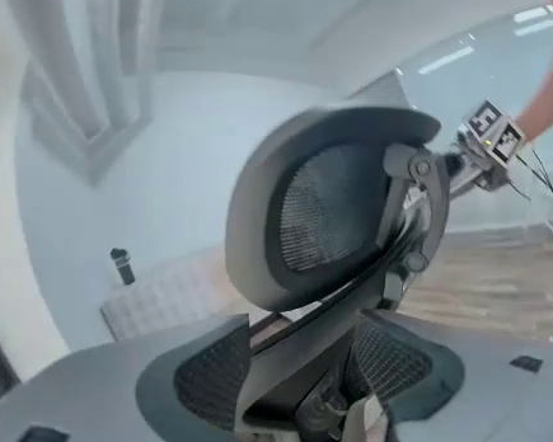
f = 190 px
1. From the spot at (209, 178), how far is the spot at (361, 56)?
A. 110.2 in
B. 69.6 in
A.
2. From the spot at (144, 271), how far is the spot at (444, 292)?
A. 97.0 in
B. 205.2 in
A.
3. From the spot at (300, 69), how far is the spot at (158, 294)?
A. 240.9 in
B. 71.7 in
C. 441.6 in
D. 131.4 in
D.
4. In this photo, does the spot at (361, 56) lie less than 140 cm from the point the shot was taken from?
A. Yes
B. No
B.
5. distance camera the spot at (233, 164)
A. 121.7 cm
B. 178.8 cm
B.
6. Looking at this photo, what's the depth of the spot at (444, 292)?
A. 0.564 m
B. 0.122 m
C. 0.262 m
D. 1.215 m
D.
